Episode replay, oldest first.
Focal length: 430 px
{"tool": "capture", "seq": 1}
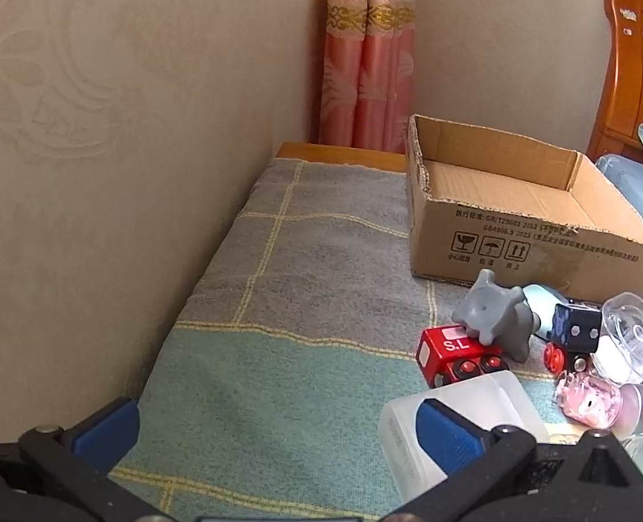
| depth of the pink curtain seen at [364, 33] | 668 millimeters |
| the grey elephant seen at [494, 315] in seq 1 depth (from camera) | 239 millimeters |
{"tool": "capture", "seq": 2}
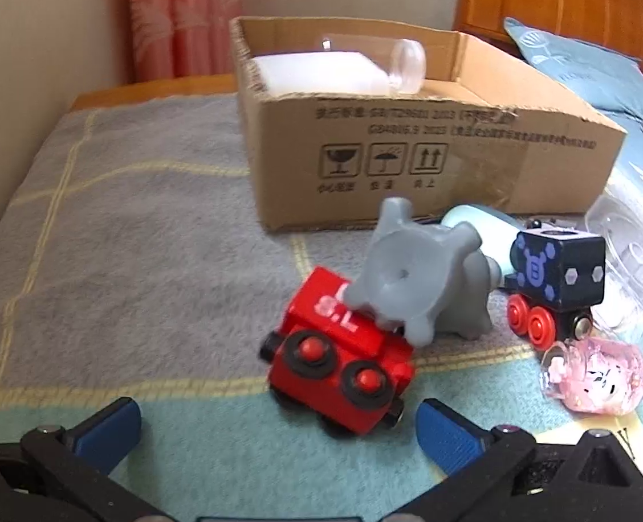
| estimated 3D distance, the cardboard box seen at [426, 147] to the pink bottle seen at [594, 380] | 129 millimeters |
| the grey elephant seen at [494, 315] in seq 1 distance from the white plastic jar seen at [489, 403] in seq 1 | 58 millimeters |
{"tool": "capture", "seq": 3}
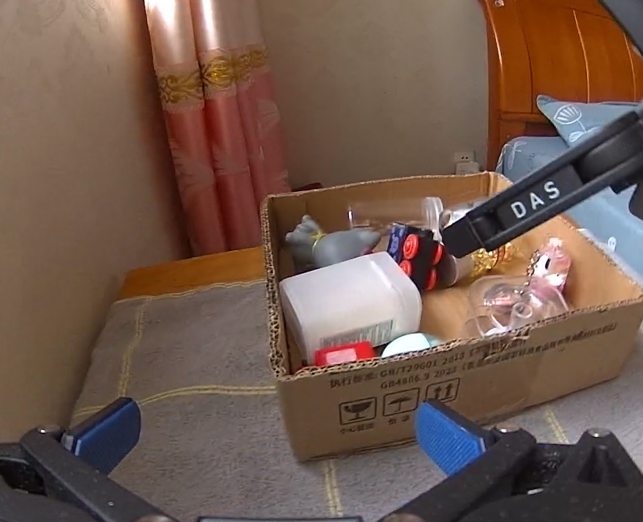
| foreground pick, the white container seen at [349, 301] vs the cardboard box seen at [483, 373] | the cardboard box |
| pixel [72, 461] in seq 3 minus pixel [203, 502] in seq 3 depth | -127 millimeters |
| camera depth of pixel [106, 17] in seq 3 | 431 millimeters |
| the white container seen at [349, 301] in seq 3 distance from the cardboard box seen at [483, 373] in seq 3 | 93 millimeters |
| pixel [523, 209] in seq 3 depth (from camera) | 129 millimeters |
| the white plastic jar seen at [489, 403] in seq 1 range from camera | 202 millimeters |
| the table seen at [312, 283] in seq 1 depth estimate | 321 millimeters |
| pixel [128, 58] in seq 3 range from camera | 506 millimeters |
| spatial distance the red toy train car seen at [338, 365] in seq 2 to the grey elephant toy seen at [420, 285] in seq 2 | 36 millimeters |
